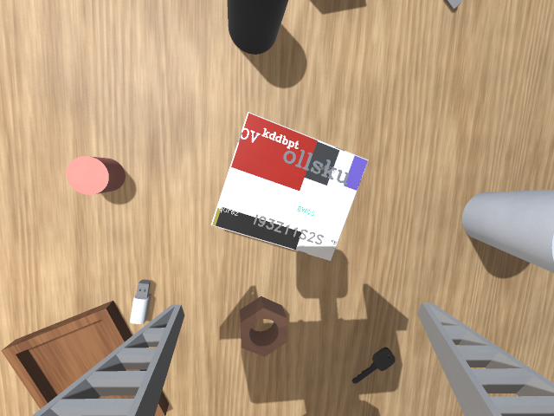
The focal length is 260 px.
Kindly provide the distance between the key at (x=378, y=363) and the box at (x=288, y=188). (Unit: mm)
Answer:
206 millimetres
Depth to the tray at (x=69, y=353), please. (Unit: mm)
Answer:
206 millimetres
Which one's further back, the cylinder at (x=95, y=175) or the nut at (x=265, y=337)?
Answer:
the nut
